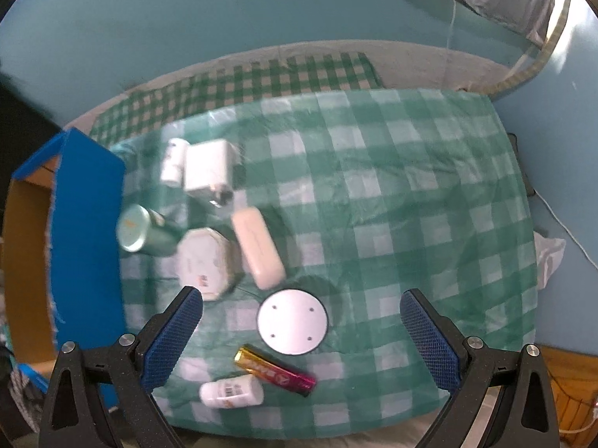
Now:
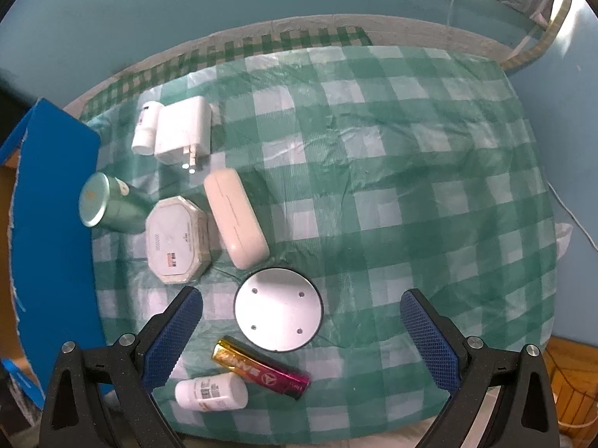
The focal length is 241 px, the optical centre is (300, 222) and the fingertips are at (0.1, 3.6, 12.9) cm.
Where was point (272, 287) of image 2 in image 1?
[288, 304]
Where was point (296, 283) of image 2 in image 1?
[308, 300]
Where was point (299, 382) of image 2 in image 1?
[307, 381]
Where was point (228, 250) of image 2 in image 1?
[253, 274]
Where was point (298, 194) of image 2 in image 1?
[308, 228]
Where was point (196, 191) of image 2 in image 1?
[222, 223]
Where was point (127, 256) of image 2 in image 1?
[156, 275]
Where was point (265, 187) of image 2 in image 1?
[281, 222]
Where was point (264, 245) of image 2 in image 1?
[282, 270]
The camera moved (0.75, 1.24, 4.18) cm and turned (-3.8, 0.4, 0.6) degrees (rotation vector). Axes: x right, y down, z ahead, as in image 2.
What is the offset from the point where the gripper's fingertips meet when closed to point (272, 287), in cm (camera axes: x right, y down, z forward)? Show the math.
Match in image 1: (288, 304)
Lens distortion: small
Corrected for the turn = (288, 304) rotated by (3.8, -0.4, -0.6) degrees = (287, 287)
Disparity in x = 287 - 272 = 15 px
Pixels from centre = 287 - 300 = -13 px
Depth = (focal length * move right - pixels from centre * move ahead) / disparity = (241 * 0.75 - (-13) * 4.18) / 15 = (180.75 - (-54.34)) / 15 = 235.09 / 15 = 15.7 cm
Right of the camera ~ -1.9 cm
Down from the camera ~ 4.4 cm
Offset = (right, down, depth) - fingertips = (-1.9, 4.4, 15.7) - (0.1, 3.6, 12.9) = (-2.0, 0.8, 2.8) cm
Between the fingers? no
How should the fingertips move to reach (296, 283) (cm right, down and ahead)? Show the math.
Match in image 1: (308, 300)
Lens distortion: small
Corrected for the turn = (308, 300) rotated by (3.8, -0.4, -0.6) degrees = (307, 283)
Disparity in x = 307 - 296 = 11 px
Pixels from centre = 307 - 300 = 7 px
Depth = (focal length * move right - pixels from centre * move ahead) / disparity = (241 * 0.75 - 7 * 4.18) / 11 = (180.75 - 29.26) / 11 = 151.49 / 11 = 13.8 cm
Right of the camera = (x - centre x) * depth / focal length = (296 - 300) * 13.8 / 241 = -0.2 cm
Down from the camera = (y - centre y) * depth / focal length = (283 - 222) * 13.8 / 241 = 3.5 cm
Offset = (right, down, depth) - fingertips = (-0.2, 3.5, 13.8) - (0.1, 3.6, 12.9) = (-0.3, -0.1, 0.9) cm
Between the fingers? maybe
